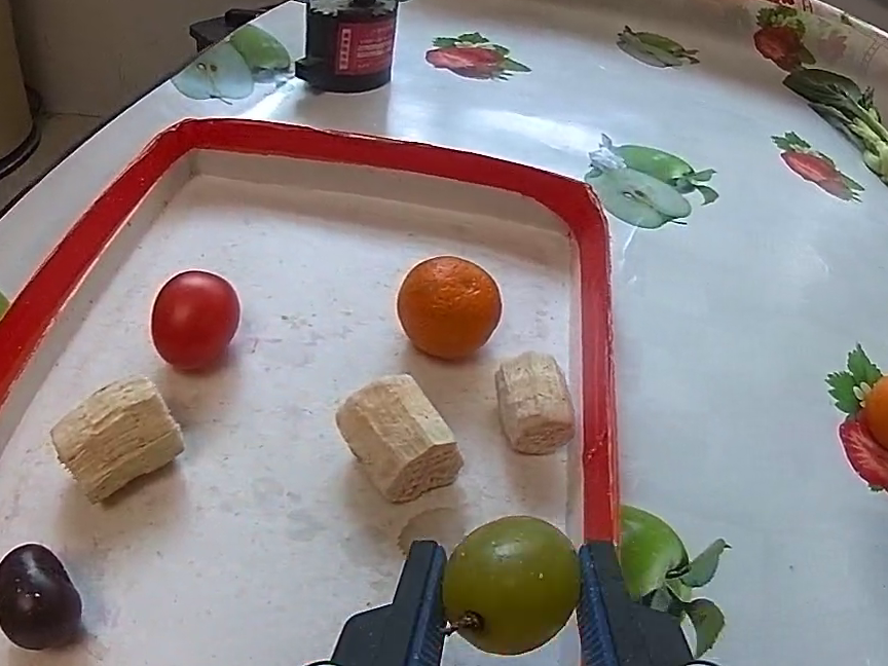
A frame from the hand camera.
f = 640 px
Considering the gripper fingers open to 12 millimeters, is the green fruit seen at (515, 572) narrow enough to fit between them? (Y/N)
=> N.
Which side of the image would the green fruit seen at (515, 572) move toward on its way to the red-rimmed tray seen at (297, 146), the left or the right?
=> left
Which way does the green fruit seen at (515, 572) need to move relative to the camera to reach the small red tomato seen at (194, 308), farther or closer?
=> farther
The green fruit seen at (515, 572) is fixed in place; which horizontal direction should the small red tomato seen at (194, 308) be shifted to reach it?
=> right
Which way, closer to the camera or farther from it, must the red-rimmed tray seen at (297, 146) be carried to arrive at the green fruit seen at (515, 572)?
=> closer
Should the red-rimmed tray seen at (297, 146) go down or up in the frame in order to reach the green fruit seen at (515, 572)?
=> down
